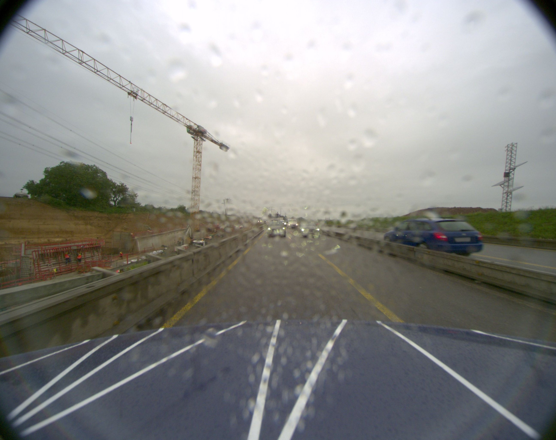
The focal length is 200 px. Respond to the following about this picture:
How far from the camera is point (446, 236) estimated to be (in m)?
6.49

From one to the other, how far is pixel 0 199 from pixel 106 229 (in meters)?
20.0

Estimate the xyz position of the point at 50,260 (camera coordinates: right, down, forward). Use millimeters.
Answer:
(-35066, 5938, 29974)

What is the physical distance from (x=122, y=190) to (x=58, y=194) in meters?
16.6

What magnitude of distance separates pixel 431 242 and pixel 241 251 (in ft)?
27.3

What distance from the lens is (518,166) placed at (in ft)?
85.8

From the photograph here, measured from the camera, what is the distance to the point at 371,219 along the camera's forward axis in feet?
144

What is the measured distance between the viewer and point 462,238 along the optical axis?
19.2 feet

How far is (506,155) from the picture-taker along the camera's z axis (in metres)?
27.8

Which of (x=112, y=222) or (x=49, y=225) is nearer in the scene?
(x=49, y=225)

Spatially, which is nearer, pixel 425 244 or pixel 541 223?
pixel 425 244

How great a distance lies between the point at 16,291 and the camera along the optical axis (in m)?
24.6

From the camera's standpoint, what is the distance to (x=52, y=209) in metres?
51.0

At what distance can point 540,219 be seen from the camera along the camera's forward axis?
608 inches

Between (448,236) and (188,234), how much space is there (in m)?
57.8

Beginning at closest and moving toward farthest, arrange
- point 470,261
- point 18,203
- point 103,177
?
point 470,261 → point 18,203 → point 103,177

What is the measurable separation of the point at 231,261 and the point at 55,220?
68.6 meters

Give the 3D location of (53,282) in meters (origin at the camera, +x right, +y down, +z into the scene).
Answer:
(-33.52, 8.97, 29.07)

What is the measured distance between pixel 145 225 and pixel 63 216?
724 inches

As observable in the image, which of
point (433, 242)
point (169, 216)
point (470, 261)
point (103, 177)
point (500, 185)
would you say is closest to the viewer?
point (470, 261)

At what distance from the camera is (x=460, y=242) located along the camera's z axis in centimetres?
592

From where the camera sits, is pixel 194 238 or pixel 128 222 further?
pixel 128 222

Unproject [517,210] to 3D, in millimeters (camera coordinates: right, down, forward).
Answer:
(22159, -1053, 18121)
